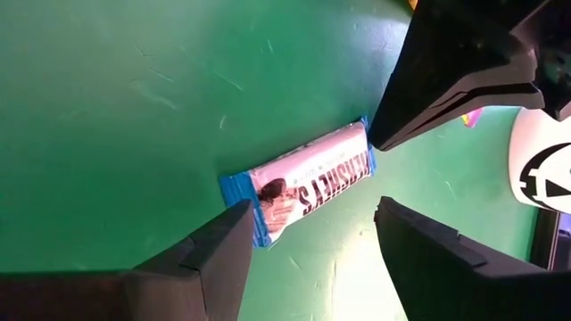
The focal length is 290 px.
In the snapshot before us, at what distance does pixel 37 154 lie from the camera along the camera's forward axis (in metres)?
0.08

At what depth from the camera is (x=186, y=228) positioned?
0.11 meters

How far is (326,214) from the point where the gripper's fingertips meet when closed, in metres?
0.05

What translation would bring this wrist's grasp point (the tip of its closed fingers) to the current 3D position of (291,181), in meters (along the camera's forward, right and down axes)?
(0.016, -0.010, -0.010)

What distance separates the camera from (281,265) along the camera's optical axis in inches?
5.41

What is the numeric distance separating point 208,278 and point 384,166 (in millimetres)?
143

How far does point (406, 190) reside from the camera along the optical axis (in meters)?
0.19

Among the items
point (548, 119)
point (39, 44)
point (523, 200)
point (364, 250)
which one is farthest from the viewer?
point (523, 200)

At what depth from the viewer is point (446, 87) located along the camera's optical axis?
12.7 cm

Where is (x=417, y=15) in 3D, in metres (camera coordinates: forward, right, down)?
(0.136, 0.060, -0.069)

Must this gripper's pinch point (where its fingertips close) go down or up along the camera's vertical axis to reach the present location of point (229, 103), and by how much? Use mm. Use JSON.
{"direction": "up", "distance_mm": 42}

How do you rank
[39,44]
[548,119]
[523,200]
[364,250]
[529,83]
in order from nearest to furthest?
[39,44]
[529,83]
[364,250]
[548,119]
[523,200]

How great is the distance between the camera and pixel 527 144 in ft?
0.92

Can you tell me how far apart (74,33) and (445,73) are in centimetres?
14.2

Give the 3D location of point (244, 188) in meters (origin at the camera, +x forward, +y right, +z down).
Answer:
(0.117, -0.019, 0.011)

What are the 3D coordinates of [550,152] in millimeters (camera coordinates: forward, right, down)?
(263, 239, -7)

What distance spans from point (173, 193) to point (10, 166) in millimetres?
45

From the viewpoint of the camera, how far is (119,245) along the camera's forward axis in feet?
0.32

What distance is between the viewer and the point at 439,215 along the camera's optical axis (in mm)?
222

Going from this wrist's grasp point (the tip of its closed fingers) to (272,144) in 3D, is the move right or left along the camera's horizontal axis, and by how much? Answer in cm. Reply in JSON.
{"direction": "left", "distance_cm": 1.9}

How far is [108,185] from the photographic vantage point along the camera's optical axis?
0.310ft

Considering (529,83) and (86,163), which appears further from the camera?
(529,83)

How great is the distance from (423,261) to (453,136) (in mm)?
187

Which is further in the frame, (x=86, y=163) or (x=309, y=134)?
(x=309, y=134)

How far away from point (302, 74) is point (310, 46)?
1.4cm

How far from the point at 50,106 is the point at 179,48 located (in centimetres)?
4.4

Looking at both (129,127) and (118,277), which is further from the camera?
(129,127)
